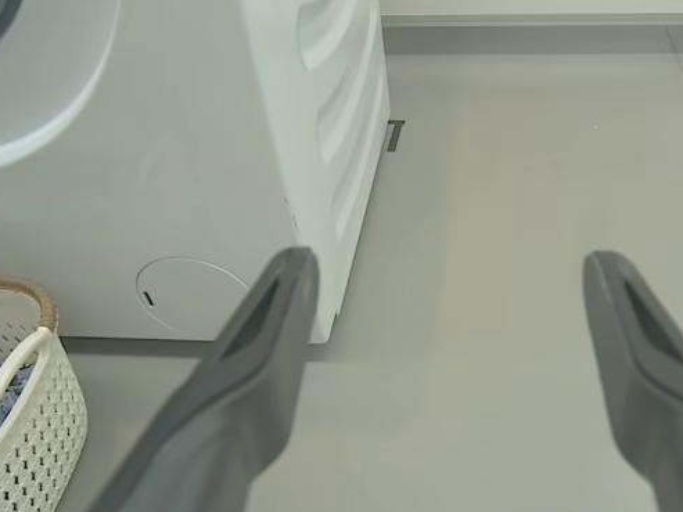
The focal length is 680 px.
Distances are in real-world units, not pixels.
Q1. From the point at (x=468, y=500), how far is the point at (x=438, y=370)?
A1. 134 mm

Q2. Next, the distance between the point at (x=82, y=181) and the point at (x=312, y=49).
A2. 210 mm

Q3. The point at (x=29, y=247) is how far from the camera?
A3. 599 mm

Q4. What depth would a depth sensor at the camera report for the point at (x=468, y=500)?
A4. 523 mm

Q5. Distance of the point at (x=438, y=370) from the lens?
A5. 625 mm

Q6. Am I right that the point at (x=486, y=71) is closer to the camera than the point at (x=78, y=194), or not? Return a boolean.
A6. false

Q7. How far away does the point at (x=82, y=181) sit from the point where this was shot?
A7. 543 mm

